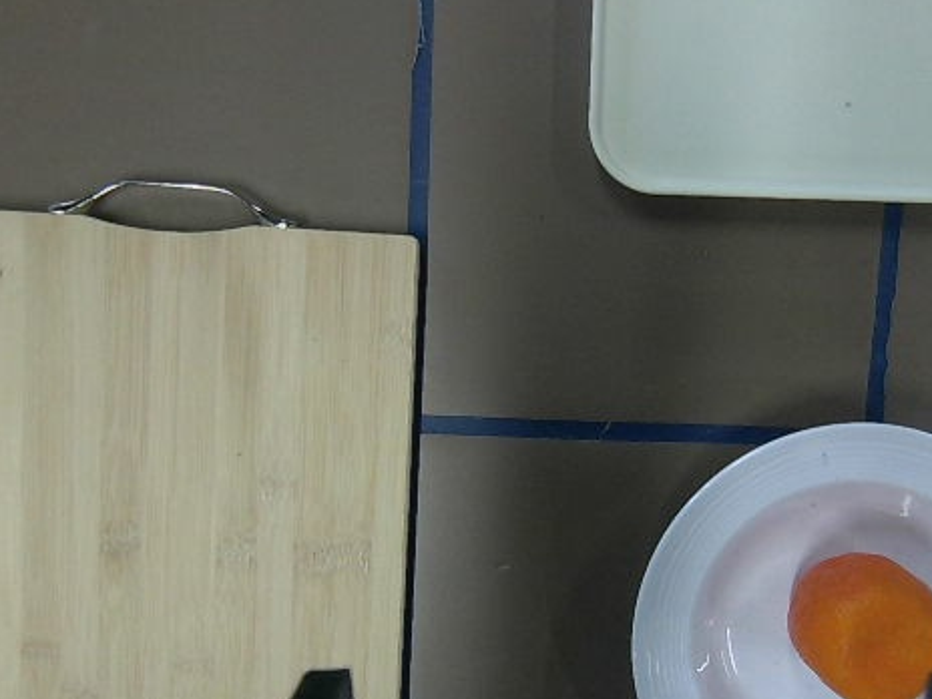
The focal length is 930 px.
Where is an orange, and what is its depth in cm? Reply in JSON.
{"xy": [866, 621], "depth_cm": 43.1}
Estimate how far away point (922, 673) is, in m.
0.431
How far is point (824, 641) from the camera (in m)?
0.440
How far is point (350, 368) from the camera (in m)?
0.462
